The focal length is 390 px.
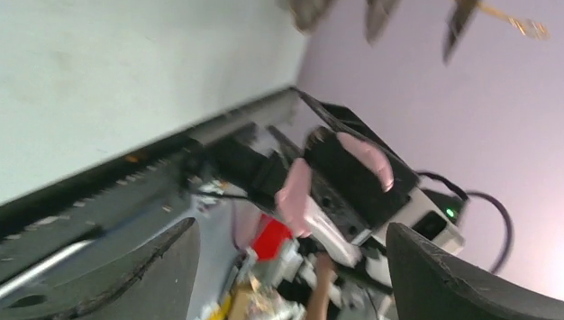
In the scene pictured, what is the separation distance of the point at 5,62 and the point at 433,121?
2.308 feet

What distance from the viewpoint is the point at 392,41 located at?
753mm

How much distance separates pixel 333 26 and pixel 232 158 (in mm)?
383

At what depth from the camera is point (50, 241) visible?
354 millimetres

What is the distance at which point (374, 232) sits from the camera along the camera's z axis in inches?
13.45

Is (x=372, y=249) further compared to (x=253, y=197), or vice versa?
(x=253, y=197)

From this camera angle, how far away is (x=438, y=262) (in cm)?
9.5

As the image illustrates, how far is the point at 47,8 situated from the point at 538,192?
82.2 cm

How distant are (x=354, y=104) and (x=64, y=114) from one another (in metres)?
0.613

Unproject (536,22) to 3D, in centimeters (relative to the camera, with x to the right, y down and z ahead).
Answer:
(43.3, -23.3, 64.7)

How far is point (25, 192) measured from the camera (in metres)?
0.311

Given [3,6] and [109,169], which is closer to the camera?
[3,6]

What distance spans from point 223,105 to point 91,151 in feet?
0.769

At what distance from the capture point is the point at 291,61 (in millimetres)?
740

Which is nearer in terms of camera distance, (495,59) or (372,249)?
(372,249)

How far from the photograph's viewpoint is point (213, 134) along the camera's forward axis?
571 millimetres

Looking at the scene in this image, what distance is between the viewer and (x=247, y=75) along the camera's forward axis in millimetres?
591

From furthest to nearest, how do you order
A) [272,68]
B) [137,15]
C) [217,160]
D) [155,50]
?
[272,68] > [217,160] > [155,50] > [137,15]

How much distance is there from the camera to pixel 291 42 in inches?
27.60

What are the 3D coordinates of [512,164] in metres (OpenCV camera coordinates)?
(0.451, 0.009, 0.735)

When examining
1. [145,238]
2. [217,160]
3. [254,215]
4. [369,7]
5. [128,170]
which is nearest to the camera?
[128,170]

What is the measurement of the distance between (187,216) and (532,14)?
2.165ft

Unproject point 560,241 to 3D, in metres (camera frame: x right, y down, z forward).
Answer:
(0.563, 0.163, 0.742)
